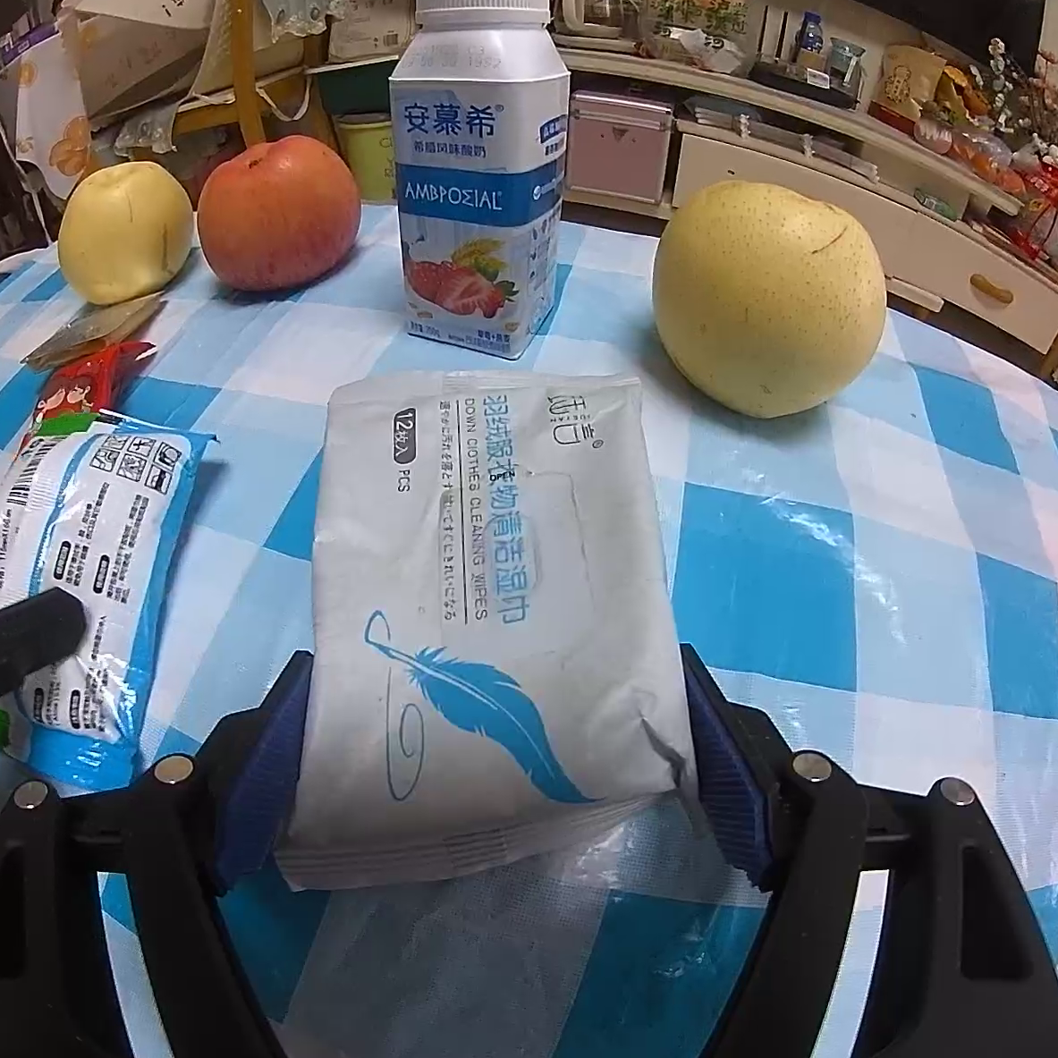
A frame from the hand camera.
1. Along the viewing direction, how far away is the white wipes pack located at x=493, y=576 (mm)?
about 120 millimeters
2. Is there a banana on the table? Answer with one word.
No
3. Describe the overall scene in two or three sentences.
A black gripper holds a soft packet over a table covered with a blue and white checked tablecloth. Fruit, a bottle and some other small packets sit on the table around it. Behind the table is a cluttered room with shelves, drawers and assorted household items.
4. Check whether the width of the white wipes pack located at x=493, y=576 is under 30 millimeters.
no
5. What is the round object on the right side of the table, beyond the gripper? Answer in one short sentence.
It is a yellow pear.
